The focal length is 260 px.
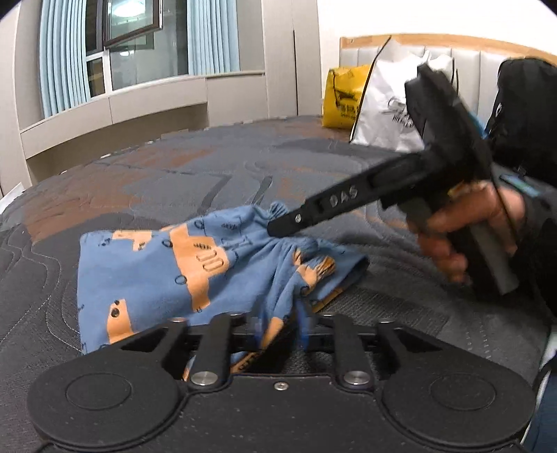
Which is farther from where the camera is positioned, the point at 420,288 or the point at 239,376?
the point at 420,288

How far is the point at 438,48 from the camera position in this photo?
870 millimetres

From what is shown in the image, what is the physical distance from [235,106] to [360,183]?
1855 millimetres

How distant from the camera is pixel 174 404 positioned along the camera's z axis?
0.162ft

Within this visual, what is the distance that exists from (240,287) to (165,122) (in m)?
2.067

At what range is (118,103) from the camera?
4.103 feet

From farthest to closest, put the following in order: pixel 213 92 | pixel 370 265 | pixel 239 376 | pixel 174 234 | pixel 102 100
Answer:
1. pixel 213 92
2. pixel 102 100
3. pixel 370 265
4. pixel 174 234
5. pixel 239 376

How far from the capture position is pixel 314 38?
1.714m

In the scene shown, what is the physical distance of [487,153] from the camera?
0.122m

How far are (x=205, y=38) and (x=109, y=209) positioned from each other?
82.82 inches

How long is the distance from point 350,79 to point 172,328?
35.07 inches

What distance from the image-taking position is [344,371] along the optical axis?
0.064 metres

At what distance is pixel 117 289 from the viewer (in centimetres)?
15.2

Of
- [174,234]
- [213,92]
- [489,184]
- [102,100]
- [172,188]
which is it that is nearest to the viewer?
[489,184]

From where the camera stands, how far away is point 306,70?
6.046 ft

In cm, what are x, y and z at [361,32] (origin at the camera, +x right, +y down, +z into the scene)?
(56.7, -149.3, 136.7)

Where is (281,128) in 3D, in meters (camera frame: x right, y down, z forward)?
(-0.006, -0.474, 1.044)

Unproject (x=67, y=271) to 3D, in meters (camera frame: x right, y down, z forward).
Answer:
(-0.279, 0.042, 0.246)

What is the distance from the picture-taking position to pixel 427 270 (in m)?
0.222

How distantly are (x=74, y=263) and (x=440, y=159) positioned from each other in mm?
407

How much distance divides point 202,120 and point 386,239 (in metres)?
1.844

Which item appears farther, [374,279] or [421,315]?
[374,279]

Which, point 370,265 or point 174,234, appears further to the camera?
point 370,265
